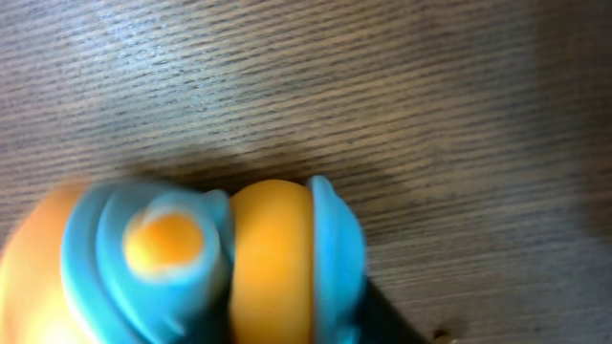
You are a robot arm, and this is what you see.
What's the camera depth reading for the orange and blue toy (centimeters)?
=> 7.0
